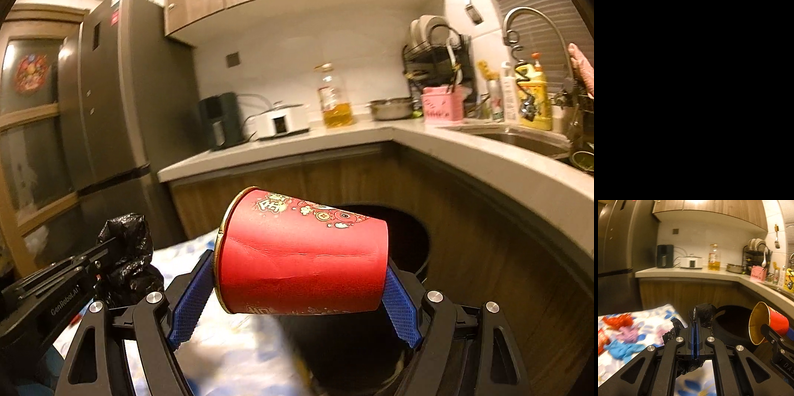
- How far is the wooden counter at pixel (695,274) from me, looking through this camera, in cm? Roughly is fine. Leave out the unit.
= 78
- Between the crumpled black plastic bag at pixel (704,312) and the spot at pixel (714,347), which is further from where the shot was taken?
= crumpled black plastic bag at pixel (704,312)
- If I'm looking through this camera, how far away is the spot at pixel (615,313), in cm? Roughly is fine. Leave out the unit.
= 76
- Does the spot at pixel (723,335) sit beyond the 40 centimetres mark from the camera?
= no
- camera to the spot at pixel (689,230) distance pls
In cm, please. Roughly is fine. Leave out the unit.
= 109
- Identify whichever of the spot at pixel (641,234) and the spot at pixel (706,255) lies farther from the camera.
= spot at pixel (706,255)
